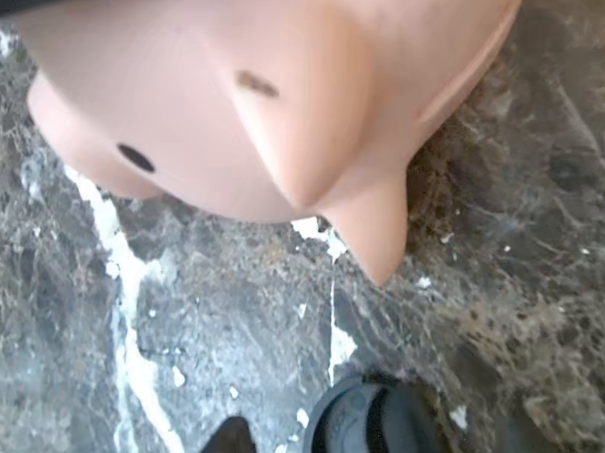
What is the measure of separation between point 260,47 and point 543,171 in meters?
0.10

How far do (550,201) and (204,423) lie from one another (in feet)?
0.39

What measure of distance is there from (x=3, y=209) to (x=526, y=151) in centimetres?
18.8

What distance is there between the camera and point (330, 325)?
15.2 centimetres

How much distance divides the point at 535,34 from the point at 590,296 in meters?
0.07

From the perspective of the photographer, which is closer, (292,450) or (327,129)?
(327,129)

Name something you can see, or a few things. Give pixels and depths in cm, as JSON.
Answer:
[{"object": "pale pink piggy bank", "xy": [279, 24], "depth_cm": 7.1}]

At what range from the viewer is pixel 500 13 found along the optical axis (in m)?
0.09

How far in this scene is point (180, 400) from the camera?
165 millimetres

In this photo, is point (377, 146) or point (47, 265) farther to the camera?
point (47, 265)

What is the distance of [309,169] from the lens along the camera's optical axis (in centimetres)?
7.4

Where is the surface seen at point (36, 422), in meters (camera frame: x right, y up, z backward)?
(-0.083, -0.057, -0.182)

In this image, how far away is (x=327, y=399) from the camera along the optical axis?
0.14 meters

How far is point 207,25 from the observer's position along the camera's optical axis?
0.07 metres

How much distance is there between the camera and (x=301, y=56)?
0.07 m

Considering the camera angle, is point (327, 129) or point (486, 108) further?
point (486, 108)

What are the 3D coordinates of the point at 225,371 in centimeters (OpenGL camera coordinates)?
(-2.2, -3.9, -16.1)

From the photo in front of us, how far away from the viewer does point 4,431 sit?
18.6 cm
